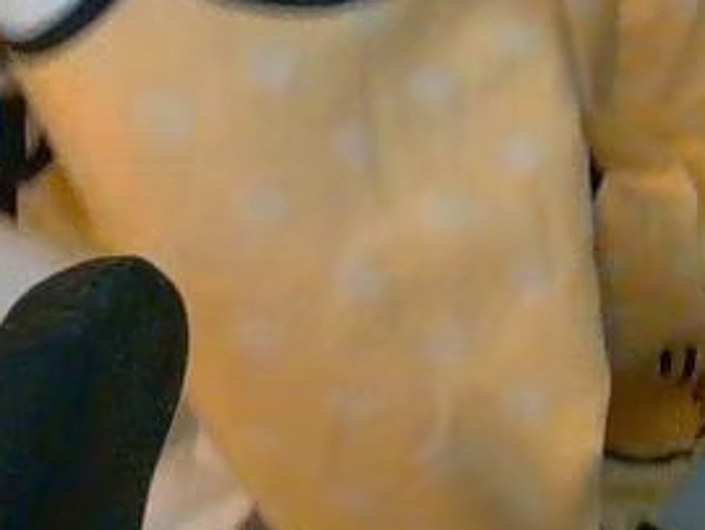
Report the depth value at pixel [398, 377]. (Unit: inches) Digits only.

10.7

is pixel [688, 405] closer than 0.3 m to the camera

No

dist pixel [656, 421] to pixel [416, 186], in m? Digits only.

0.331

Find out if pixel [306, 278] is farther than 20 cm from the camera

Yes

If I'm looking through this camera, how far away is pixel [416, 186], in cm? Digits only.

26.5

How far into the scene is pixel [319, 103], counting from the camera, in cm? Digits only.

25.4

